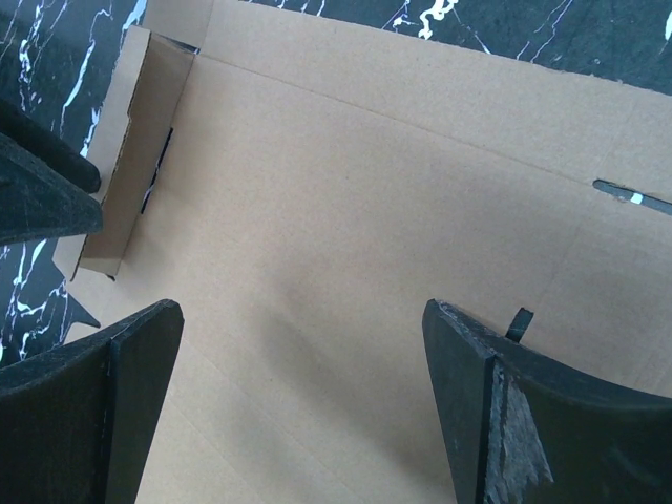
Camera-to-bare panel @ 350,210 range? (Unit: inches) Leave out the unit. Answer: 7.0
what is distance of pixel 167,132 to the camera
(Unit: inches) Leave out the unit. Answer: 9.4
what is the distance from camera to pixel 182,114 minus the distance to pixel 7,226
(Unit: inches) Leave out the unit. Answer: 2.9
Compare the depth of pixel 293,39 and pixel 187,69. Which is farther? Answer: pixel 187,69
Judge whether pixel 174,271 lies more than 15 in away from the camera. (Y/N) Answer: N.
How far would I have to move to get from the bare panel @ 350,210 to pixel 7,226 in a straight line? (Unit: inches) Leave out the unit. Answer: 5.0
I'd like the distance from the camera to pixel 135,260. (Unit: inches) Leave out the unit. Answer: 9.7
